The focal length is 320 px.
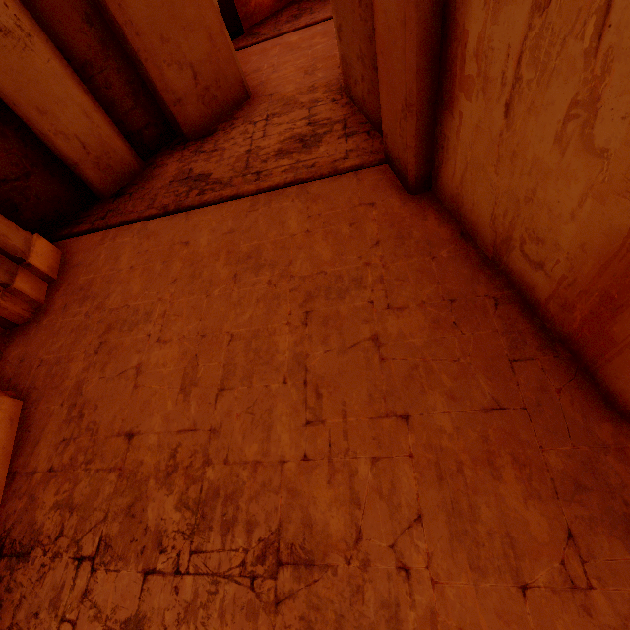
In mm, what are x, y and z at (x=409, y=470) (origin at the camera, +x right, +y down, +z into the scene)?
(779, 1284, 2609)

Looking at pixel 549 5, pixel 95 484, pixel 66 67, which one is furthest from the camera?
pixel 66 67

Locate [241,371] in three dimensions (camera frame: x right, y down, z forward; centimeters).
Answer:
(-82, 63, 351)

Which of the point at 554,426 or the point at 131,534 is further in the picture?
the point at 131,534

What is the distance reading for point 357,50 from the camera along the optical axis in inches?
188

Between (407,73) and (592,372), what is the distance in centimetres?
322

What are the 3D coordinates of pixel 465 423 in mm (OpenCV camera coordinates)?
(1278, 926, 2682)

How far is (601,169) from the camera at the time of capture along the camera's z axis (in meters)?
1.88

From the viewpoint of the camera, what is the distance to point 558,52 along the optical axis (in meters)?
1.88

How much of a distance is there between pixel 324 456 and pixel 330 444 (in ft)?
0.37

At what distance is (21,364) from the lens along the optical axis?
4.50 meters

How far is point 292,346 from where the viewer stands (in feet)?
11.5

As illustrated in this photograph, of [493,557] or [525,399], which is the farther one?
[525,399]

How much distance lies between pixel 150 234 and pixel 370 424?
4798 millimetres

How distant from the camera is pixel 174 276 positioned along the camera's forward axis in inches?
183

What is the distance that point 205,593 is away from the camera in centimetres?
252

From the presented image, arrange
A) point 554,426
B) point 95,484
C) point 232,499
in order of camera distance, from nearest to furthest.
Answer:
point 554,426 → point 232,499 → point 95,484

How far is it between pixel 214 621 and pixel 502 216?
13.7ft

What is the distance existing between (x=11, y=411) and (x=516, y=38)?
6258 mm

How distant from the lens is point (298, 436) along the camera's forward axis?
298 centimetres

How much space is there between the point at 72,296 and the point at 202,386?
3197 millimetres

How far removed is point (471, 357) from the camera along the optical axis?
2955 mm

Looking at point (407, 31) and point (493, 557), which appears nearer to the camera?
point (493, 557)
